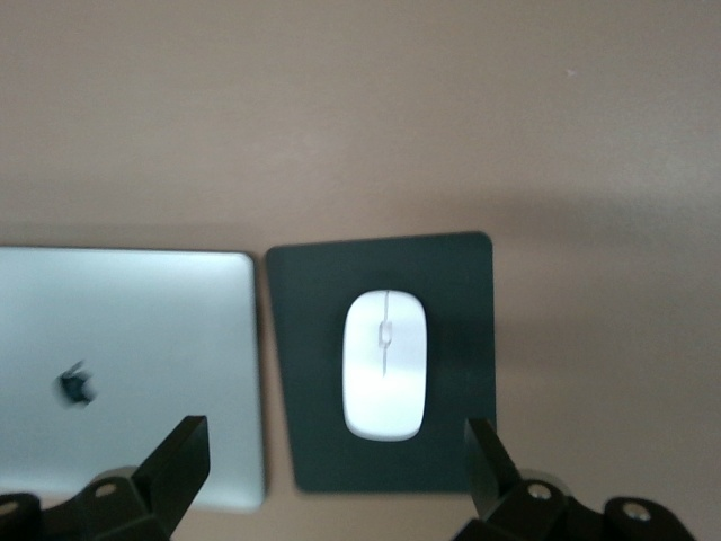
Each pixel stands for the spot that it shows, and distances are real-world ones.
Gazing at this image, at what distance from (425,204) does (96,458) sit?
13.28 inches

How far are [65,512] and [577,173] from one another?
12.20 inches

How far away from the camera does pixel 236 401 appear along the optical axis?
0.336 meters

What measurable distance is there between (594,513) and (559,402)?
240 mm

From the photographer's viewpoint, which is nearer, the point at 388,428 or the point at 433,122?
the point at 433,122

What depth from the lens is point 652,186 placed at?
28.8cm

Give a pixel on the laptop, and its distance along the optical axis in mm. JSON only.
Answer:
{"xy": [125, 361], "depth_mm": 337}

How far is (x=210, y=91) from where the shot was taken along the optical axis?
0.984 ft

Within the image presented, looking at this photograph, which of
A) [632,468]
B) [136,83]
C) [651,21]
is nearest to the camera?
[651,21]

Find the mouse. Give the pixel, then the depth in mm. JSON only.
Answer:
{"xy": [383, 363], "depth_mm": 312}

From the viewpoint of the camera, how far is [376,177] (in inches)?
11.89

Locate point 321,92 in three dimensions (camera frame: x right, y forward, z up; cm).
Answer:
(-2.9, 29.4, 12.3)

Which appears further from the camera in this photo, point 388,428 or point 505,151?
point 388,428

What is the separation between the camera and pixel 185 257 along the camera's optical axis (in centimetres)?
31.5

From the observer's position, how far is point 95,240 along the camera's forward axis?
0.329 metres

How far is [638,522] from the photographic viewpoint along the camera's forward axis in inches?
3.62

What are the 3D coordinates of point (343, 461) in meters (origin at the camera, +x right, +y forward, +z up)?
(-0.017, 0.350, -0.150)

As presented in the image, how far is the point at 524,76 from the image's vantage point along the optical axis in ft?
0.921

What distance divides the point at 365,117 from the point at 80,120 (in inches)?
8.10
